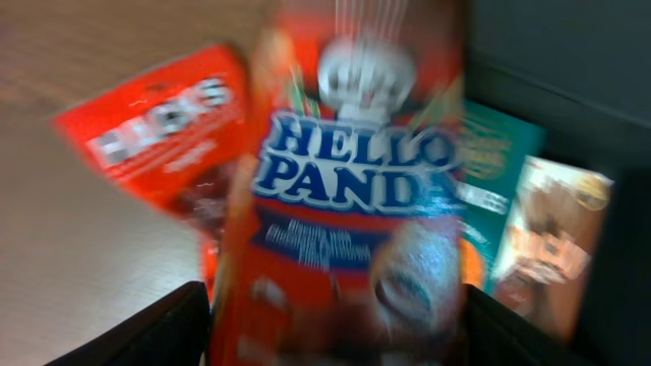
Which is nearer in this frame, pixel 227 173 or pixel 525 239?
pixel 227 173

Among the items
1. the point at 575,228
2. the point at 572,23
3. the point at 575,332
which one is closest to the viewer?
the point at 572,23

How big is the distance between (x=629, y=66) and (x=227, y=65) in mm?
269

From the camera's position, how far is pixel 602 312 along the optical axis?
260 millimetres

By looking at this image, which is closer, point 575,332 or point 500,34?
point 500,34

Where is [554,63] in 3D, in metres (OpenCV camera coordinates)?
(0.135, -0.071, 0.195)

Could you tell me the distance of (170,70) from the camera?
227mm

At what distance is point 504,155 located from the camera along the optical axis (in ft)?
0.736

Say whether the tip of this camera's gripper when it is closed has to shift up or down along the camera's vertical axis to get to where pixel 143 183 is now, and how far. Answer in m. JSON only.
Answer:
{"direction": "up", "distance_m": 0.034}

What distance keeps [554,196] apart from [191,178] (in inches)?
10.31

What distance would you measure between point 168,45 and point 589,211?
341mm

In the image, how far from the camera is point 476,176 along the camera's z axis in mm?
222

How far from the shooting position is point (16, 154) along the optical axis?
0.762ft

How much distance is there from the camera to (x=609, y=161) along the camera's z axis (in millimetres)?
266

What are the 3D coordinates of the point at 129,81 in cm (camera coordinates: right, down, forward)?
(-13.3, -6.8, 21.9)

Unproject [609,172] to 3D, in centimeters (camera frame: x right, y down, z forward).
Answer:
(23.8, -0.9, 27.6)

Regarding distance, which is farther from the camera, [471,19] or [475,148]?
[475,148]

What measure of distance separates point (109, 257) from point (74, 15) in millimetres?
176

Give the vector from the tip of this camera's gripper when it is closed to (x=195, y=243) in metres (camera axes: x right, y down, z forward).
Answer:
(-0.099, 0.012, 0.153)

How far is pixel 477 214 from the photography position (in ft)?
0.730

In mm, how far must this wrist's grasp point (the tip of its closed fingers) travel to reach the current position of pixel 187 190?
149

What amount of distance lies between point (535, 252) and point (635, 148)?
0.098 metres

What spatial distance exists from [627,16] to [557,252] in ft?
0.590

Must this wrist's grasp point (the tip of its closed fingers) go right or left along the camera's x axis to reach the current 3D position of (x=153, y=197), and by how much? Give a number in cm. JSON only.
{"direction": "left", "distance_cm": 11.0}

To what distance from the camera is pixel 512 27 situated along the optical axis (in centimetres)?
19.8

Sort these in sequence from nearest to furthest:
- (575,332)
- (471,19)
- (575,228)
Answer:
1. (471,19)
2. (575,228)
3. (575,332)

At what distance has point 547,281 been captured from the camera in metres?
0.249
